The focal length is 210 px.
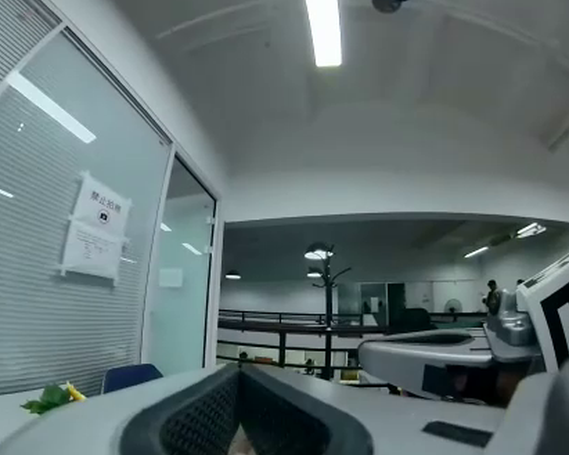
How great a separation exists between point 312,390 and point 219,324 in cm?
233.3

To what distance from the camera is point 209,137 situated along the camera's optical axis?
7.093 ft

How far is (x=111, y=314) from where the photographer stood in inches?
30.08

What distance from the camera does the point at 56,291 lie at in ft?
1.65

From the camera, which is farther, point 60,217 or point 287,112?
point 287,112

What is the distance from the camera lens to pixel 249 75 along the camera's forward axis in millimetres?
2154

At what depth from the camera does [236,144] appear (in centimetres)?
283.6

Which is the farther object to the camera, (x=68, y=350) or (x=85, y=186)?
(x=85, y=186)

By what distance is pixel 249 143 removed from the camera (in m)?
2.81

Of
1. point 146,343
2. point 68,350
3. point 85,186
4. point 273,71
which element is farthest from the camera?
point 273,71

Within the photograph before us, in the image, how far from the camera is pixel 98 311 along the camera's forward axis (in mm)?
694

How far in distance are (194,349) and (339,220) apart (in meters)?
2.02

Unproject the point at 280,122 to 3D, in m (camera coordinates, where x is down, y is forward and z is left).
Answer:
(-1.463, 2.853, 0.018)

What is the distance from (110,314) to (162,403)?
1.15 meters

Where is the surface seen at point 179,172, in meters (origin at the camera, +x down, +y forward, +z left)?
(-0.507, 1.652, 0.881)

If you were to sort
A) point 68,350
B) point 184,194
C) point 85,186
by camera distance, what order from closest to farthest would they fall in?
1. point 68,350
2. point 85,186
3. point 184,194

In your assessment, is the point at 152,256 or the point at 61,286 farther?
the point at 152,256

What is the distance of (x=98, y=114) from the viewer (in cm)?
79.3

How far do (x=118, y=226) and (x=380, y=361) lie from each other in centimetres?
121.2

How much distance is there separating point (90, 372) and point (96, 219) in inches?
29.92

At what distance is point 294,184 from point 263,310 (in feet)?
14.46

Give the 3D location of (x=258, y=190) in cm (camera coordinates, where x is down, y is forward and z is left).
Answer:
(-45.4, 252.4, 30.7)

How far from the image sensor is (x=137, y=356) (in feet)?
2.86
